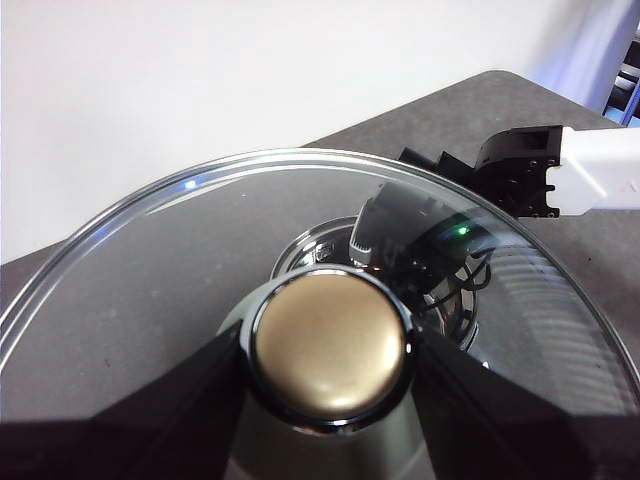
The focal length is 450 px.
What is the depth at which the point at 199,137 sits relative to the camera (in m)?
0.820

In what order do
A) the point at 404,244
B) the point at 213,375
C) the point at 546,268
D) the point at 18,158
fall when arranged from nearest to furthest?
the point at 213,375 < the point at 546,268 < the point at 404,244 < the point at 18,158

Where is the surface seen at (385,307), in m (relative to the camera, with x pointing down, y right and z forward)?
(0.017, 0.014, 0.113)

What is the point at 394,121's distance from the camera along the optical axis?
40.05 inches

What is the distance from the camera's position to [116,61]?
665mm

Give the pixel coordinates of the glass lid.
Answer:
(161, 260)

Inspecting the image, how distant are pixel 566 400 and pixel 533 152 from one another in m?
0.269

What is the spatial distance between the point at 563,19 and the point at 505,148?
1051 millimetres

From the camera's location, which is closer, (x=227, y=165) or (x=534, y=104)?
(x=227, y=165)

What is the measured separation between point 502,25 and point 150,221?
1145 millimetres

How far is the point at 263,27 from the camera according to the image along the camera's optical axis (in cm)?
76.7

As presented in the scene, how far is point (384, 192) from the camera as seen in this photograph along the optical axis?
0.738 ft

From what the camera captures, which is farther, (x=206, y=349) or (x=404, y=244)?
(x=404, y=244)

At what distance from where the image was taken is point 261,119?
87.3 cm

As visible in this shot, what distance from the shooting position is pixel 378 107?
1.026m

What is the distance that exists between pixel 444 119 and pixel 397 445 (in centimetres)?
97.4

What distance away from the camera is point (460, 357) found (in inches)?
4.03

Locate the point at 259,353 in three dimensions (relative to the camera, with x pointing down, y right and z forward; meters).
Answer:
(0.027, -0.016, 0.107)
